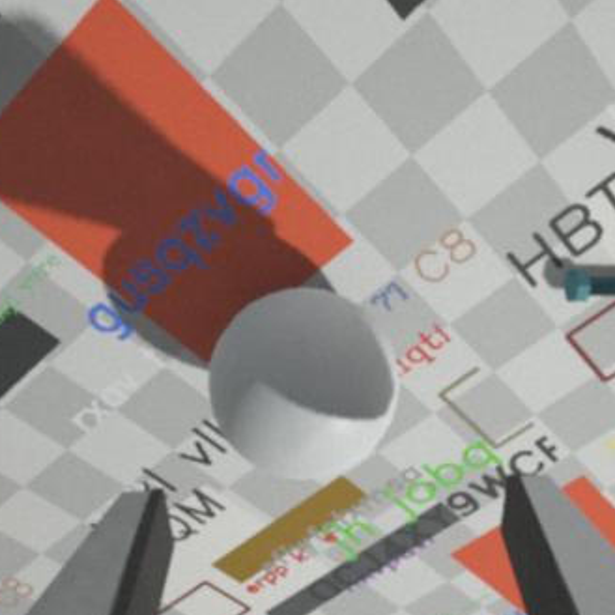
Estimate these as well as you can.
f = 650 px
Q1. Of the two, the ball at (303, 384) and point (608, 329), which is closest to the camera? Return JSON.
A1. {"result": "ball at (303, 384)"}

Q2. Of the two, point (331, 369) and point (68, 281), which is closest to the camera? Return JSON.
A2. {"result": "point (331, 369)"}

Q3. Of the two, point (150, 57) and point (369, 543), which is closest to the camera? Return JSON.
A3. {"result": "point (150, 57)"}

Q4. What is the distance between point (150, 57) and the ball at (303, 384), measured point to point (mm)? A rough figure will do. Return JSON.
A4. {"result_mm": 73}

